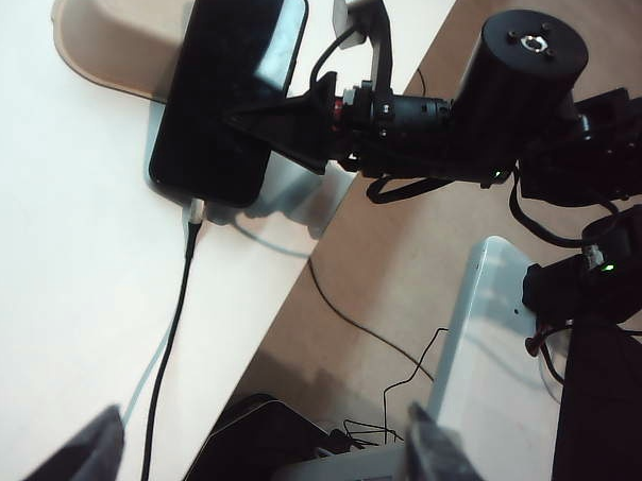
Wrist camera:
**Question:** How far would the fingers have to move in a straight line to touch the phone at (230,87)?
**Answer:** 31.0 cm

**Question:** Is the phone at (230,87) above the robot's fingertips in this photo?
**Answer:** yes

